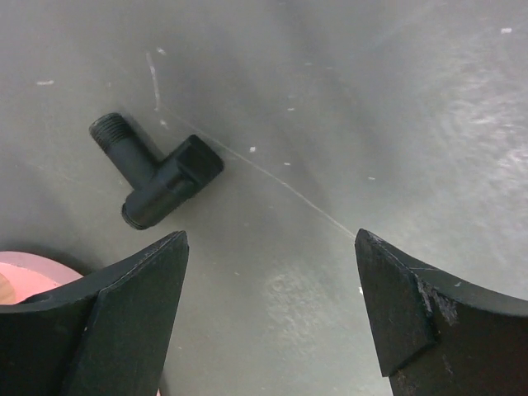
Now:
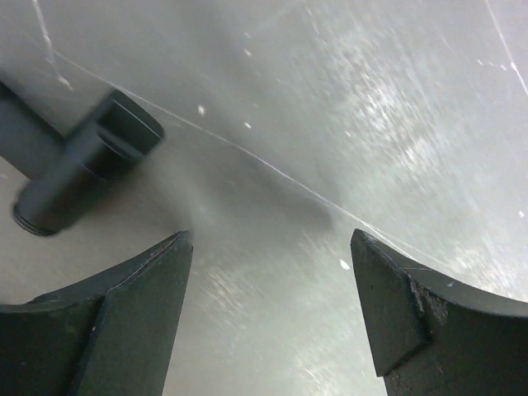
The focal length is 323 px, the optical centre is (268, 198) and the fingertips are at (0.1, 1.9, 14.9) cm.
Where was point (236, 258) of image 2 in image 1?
[269, 267]
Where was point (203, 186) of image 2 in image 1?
[249, 207]
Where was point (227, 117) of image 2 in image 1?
[271, 156]
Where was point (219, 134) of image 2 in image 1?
[263, 168]
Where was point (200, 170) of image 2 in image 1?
[248, 194]
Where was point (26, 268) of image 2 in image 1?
[124, 249]
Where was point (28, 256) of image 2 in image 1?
[126, 241]
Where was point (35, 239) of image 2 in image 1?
[132, 230]
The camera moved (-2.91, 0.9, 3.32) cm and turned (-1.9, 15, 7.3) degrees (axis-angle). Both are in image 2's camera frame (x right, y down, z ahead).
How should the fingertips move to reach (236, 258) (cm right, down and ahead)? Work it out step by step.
In image 1: (269, 267)
Lens distortion: small
Without the rotation = (269, 267) rotated by (1.9, -15, -7.3) degrees = (192, 263)
Disparity in x = 192 - 236 = -44 px
Pixels from centre = 192 - 268 = -76 px
Depth = (focal length × move right - pixels from centre × move ahead) / disparity = (323 × (-2.91) - (-76) × 3.32) / (-44) = (-939.93 - (-252.32)) / (-44) = -687.61 / (-44) = 15.6 cm
Right of the camera = (x - centre x) × depth / focal length = (236 - 268) × 15.6 / 323 = -1.5 cm
Down from the camera = (y - centre y) × depth / focal length = (258 - 198) × 15.6 / 323 = 2.9 cm
Offset = (right, down, depth) - fingertips = (-1.5, 2.9, 15.6) - (0.1, 1.9, 14.9) = (-1.6, 1.0, 0.7) cm
Between the fingers? maybe
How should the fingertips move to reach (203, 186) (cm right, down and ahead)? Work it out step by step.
In image 1: (249, 207)
Lens distortion: small
Without the rotation = (249, 207) rotated by (1.9, -15, -7.3) degrees = (162, 204)
Disparity in x = 162 - 203 = -41 px
Pixels from centre = 162 - 268 = -106 px
Depth = (focal length × move right - pixels from centre × move ahead) / disparity = (323 × (-2.91) - (-106) × 3.32) / (-41) = (-939.93 - (-351.92)) / (-41) = -588.01 / (-41) = 14.3 cm
Right of the camera = (x - centre x) × depth / focal length = (203 - 268) × 14.3 / 323 = -2.9 cm
Down from the camera = (y - centre y) × depth / focal length = (186 - 198) × 14.3 / 323 = -0.5 cm
Offset = (right, down, depth) - fingertips = (-2.9, -0.5, 14.3) - (0.1, 1.9, 14.9) = (-3.0, -2.4, -0.6) cm
Between the fingers? no
